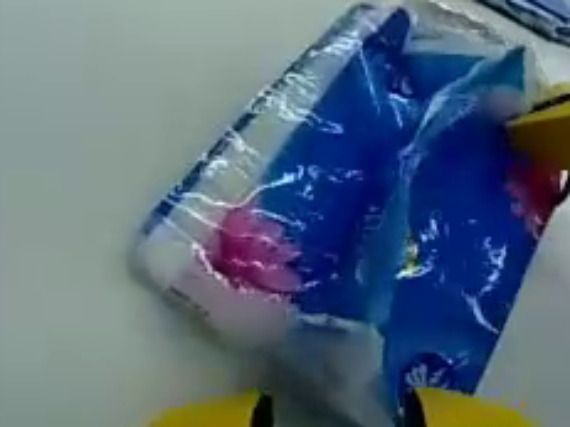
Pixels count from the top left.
Confirm or deny: the blue plastic package at (x=354, y=233) is wider than 5 cm. Yes or no?

yes

Estimate depth: the blue plastic package at (x=354, y=233). (Unit: centimetres) Just the number.

14.3

